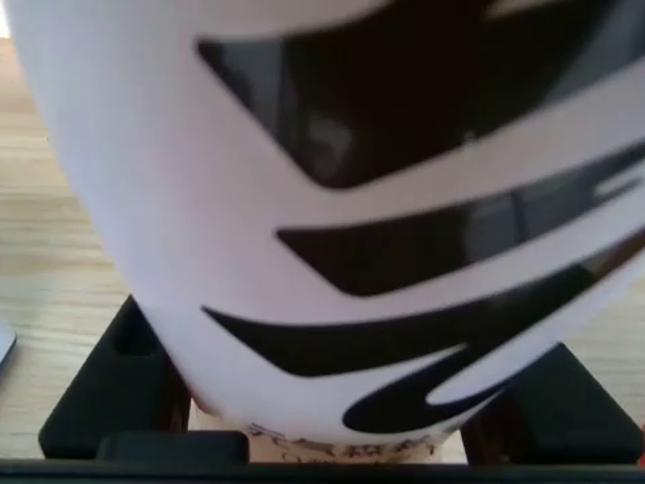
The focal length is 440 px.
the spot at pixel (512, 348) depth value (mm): 63
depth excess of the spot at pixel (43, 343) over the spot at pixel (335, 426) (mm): 96
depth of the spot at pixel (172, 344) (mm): 68
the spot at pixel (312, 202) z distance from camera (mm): 42
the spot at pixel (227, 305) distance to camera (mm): 53
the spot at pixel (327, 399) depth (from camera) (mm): 65
